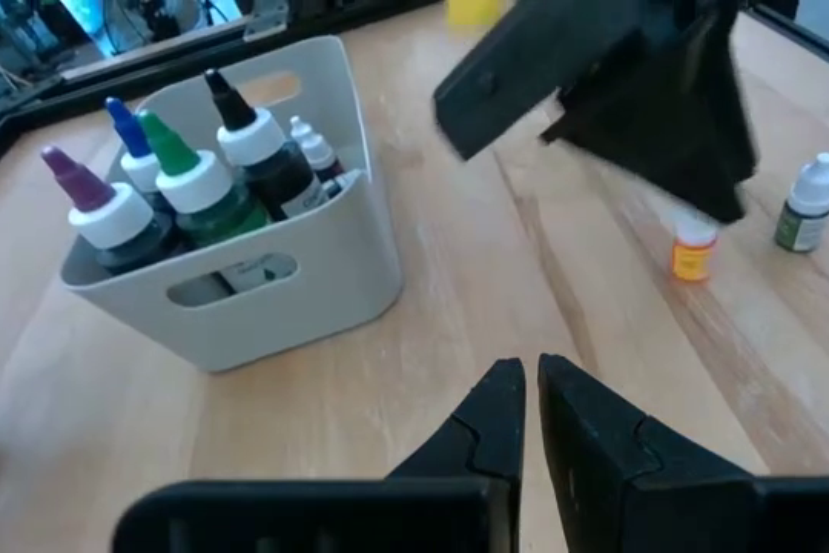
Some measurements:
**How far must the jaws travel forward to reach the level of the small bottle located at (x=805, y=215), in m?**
0.124 metres in the pointing direction.

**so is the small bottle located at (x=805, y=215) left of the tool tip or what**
no

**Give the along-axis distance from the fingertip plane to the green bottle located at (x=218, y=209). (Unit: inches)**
I'd say 4.7 inches.

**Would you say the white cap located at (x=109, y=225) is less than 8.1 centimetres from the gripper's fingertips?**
no

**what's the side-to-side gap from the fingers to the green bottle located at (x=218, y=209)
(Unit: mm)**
Close to 125 millimetres left.

